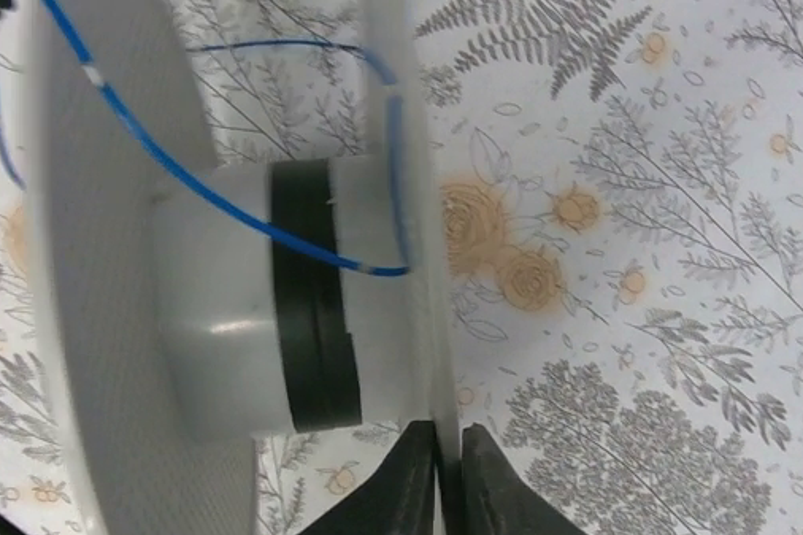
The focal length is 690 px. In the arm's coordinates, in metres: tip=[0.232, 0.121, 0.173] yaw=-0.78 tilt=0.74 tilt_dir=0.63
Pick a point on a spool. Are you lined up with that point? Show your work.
Spool: pixel (89, 438)
Spot straight below the gripper: (400, 338)
Error right in the picture ≈ -0.069 m
Error up in the picture ≈ 0.005 m (measured parallel to the ground, though from here the point appears below the landing spot)
Picture right, in the arm's axes = (cos(yaw), sin(yaw)) = (cos(-0.78), sin(-0.78)) = (0.711, -0.703)
Picture up, in the arm's axes = (-sin(yaw), cos(yaw)) = (0.703, 0.711)
Move = error right * picture right + error up * picture up = -0.069 * (0.711, -0.703) + 0.005 * (0.703, 0.711) = (-0.046, 0.052) m
Goal = tip + move = (0.232, 0.121) + (-0.046, 0.052) = (0.186, 0.173) m
Distance to move = sqrt((-0.046)^2 + 0.052^2) = 0.069 m
Lined up (within 0.02 m)? 0.069 >= 0.02, so no
